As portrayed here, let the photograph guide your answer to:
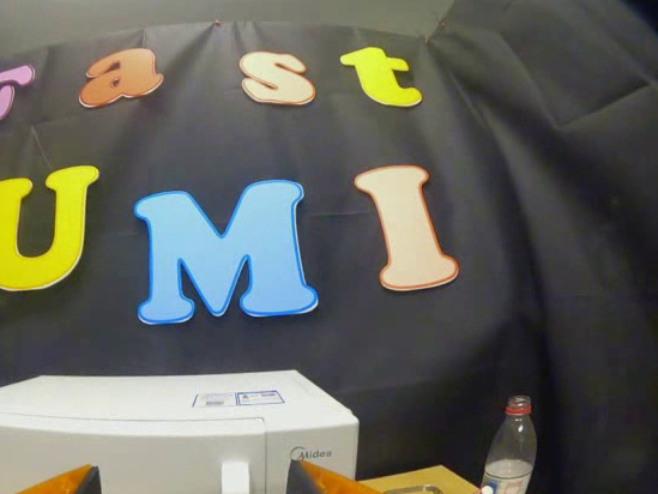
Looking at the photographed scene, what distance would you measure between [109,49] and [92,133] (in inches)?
15.56

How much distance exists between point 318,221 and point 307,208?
0.039 metres

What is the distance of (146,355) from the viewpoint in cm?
61.8

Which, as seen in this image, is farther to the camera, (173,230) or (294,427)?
(173,230)

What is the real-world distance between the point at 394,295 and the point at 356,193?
25.0 cm

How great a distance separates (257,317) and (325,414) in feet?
1.420

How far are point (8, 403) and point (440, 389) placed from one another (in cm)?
64.9

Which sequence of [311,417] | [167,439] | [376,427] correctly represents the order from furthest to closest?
[376,427] → [311,417] → [167,439]

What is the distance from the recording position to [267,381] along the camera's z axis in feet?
1.379

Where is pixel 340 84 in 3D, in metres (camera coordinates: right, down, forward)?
(0.066, -0.496, 0.979)

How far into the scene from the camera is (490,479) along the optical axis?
334 millimetres

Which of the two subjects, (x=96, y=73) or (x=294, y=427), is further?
(x=96, y=73)

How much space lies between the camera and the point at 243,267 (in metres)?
0.720

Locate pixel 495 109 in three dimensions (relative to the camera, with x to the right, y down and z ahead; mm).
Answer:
(461, -415, 899)

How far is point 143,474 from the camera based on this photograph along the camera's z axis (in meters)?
0.214

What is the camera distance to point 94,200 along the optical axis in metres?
0.709

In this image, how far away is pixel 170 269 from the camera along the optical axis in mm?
686

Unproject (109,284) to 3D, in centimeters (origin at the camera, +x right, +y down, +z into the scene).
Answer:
(-40.7, 7.3, 65.1)

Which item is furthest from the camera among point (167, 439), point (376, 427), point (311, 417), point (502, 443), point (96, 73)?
point (96, 73)

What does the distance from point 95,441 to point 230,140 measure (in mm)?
750

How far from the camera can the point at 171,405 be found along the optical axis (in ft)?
0.954

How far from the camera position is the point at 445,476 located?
0.538m
